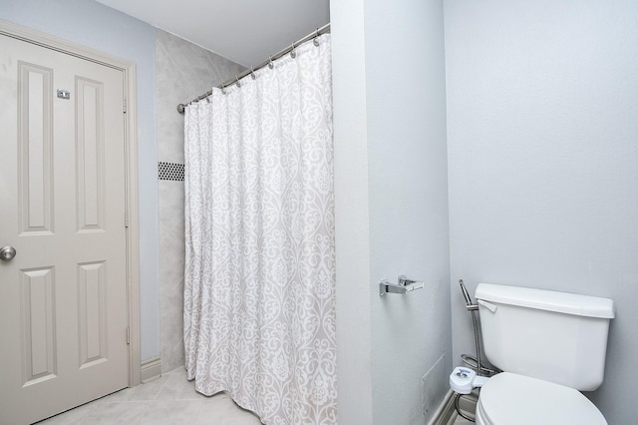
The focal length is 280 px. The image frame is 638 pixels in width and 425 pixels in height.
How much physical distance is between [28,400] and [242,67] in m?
2.70

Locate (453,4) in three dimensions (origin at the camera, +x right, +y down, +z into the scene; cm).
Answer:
(75, -117, 156)

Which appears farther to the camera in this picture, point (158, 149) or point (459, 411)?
point (158, 149)

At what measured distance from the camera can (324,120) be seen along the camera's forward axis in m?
1.26

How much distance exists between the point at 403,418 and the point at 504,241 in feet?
3.14

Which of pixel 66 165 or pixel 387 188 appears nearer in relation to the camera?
pixel 387 188

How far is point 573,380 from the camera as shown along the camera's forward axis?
1101mm

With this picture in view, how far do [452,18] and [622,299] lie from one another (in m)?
1.59

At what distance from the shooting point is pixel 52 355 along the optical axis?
155cm

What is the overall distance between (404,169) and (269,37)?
1657 millimetres

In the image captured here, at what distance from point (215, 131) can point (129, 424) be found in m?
1.73

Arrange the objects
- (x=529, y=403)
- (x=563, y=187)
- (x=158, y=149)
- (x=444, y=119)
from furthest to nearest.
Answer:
(x=158, y=149)
(x=444, y=119)
(x=563, y=187)
(x=529, y=403)

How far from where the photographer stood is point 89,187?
1692 millimetres

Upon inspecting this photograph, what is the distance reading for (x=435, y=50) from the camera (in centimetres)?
147

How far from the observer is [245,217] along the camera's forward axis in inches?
63.2

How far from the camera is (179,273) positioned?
208cm

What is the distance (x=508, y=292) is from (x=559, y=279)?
23 cm

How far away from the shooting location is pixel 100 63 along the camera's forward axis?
1.74 m

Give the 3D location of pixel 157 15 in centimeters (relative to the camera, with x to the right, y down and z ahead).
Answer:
(-109, -132, 186)

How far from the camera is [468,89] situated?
1.51 metres

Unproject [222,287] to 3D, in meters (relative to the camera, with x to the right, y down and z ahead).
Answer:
(-0.60, 0.47, 1.74)

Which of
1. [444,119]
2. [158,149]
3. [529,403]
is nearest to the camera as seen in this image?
[529,403]

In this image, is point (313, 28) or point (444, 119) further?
point (313, 28)
